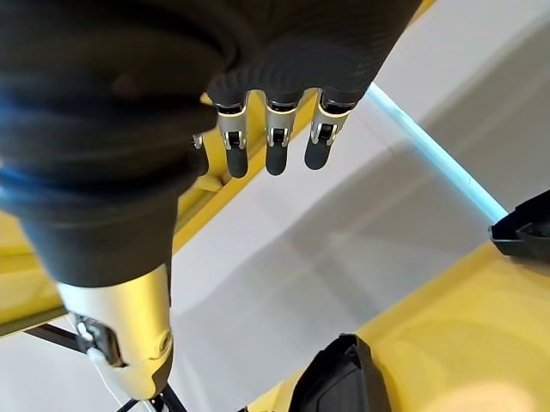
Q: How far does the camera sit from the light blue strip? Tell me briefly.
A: Close to 0.561m.
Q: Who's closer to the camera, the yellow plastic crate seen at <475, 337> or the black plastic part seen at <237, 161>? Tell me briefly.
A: the black plastic part
